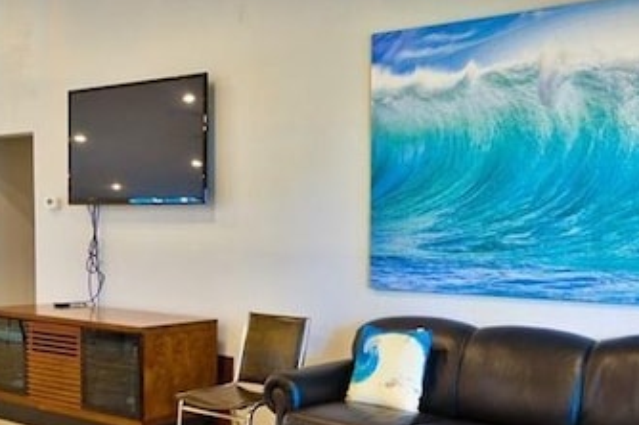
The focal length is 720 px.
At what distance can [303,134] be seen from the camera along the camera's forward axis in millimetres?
4408

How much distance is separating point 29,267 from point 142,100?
10.1ft

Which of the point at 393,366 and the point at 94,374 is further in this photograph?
the point at 94,374

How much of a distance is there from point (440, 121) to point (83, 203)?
280 cm

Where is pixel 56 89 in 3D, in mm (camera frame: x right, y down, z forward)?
(-1898, -885, 5815)

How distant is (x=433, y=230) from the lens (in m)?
3.80

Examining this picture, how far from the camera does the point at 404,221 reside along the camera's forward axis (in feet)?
12.8

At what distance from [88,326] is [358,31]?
237 cm

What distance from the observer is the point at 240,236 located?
4.71 m

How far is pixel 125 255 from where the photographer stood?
537 centimetres

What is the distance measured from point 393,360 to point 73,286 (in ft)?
10.4

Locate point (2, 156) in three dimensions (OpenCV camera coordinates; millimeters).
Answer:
(-2775, -473, 7058)

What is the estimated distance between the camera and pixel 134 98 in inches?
200

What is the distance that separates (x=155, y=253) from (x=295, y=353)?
1.55m

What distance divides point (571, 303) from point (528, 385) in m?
0.48

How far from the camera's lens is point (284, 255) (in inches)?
176

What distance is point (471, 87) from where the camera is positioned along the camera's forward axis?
369 centimetres

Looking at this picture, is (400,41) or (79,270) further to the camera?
(79,270)

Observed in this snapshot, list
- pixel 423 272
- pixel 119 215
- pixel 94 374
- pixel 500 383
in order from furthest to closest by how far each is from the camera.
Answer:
pixel 119 215
pixel 94 374
pixel 423 272
pixel 500 383

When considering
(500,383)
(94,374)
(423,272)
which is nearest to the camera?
(500,383)

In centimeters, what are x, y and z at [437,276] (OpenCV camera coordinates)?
(62, 34, 378)

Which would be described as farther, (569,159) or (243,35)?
(243,35)

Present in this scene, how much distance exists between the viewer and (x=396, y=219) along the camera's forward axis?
394cm
